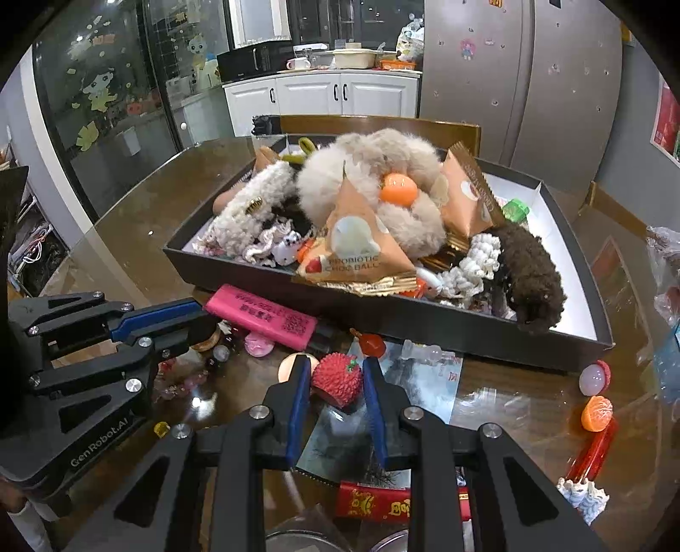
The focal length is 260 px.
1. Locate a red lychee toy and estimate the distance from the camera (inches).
(338,378), 4.2 inches
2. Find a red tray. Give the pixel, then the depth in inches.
no red tray in view
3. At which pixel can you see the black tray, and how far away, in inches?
(425,316), 4.8 inches
